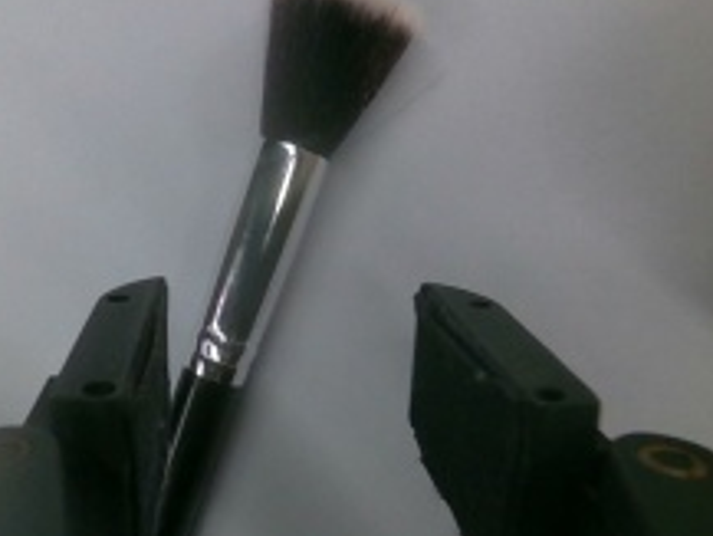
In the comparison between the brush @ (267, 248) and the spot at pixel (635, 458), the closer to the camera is the spot at pixel (635, 458).
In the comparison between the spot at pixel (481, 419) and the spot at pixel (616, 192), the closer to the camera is the spot at pixel (481, 419).
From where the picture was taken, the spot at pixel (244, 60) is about 14.2 centimeters away.
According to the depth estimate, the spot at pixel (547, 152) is 13.7 centimeters from the camera.
